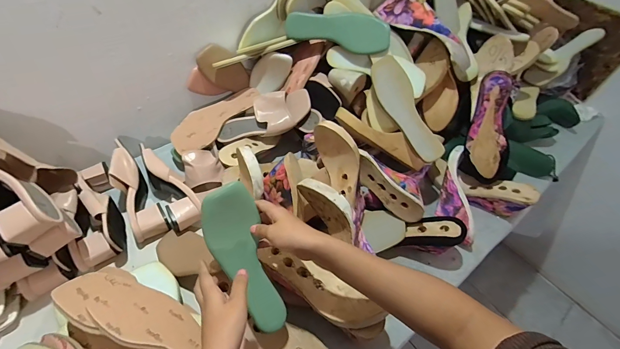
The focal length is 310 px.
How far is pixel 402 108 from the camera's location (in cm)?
64.8

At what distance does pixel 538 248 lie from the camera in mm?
1314

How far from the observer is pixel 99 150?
0.697 m

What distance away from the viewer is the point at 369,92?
2.329 ft

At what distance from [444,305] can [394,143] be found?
37.4 centimetres

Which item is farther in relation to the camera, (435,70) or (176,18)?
(435,70)

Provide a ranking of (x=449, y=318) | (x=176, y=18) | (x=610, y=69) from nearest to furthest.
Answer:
(x=449, y=318) < (x=176, y=18) < (x=610, y=69)

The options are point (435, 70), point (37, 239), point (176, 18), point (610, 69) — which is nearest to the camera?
point (37, 239)

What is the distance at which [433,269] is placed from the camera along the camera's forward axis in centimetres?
63.8

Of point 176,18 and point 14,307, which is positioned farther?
point 176,18

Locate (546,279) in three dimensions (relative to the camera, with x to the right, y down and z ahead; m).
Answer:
(1.031, 0.456, 1.356)

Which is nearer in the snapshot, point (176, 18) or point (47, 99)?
point (47, 99)

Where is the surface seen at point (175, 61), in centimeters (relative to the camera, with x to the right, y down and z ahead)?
(-29.4, -24.7, 68.3)

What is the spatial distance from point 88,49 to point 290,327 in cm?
60.2

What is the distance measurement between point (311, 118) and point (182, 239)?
15.19 inches

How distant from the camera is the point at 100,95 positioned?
1.994ft

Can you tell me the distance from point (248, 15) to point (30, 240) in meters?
0.593

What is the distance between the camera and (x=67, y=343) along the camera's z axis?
42.3 cm

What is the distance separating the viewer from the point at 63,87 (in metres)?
0.561

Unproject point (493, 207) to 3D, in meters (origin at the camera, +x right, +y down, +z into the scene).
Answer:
(0.414, 0.074, 0.702)

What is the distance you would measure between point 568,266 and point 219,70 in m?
1.546

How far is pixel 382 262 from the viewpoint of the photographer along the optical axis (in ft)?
1.296

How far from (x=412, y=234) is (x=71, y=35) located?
0.705 meters
